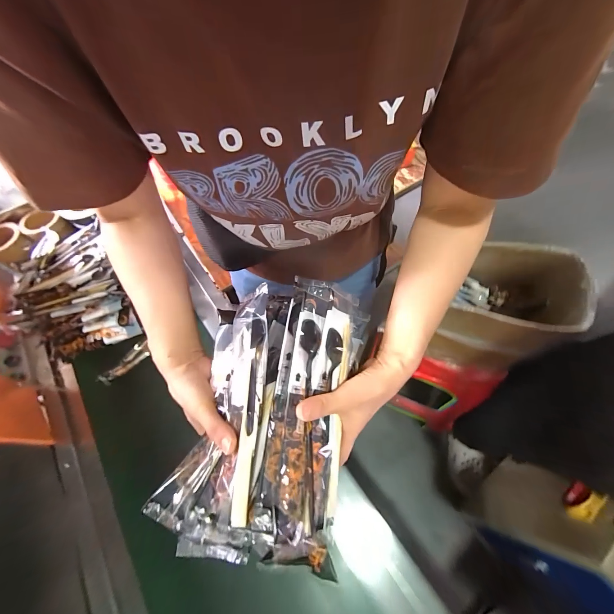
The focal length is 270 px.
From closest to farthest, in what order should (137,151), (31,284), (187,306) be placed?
(137,151) → (187,306) → (31,284)

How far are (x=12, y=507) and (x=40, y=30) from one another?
63.4cm

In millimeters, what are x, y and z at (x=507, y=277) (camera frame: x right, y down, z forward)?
(521, -75, 700)

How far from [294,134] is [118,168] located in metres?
0.200

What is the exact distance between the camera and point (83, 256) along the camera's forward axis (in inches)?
25.23

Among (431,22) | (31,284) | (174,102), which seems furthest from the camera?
(31,284)

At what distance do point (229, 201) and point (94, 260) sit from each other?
588mm

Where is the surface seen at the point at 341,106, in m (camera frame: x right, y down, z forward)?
(0.022, -0.130, 0.174)

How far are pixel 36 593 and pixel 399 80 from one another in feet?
2.511

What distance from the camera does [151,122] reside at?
7.45 inches

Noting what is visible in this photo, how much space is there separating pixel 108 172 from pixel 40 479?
57.6cm

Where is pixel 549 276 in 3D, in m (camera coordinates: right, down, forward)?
(0.546, -0.070, 0.607)

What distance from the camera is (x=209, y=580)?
0.509 meters

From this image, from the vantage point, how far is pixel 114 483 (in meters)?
0.519

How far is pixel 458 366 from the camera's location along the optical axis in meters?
0.687

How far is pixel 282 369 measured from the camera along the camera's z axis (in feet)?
0.943

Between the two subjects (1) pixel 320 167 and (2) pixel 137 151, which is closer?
(1) pixel 320 167

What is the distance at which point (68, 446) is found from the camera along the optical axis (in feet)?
1.812

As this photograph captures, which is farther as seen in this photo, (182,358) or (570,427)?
(570,427)

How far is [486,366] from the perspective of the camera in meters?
0.631

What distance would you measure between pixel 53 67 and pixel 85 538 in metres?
0.672

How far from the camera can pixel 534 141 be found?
17.9cm

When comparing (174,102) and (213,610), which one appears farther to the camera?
(213,610)
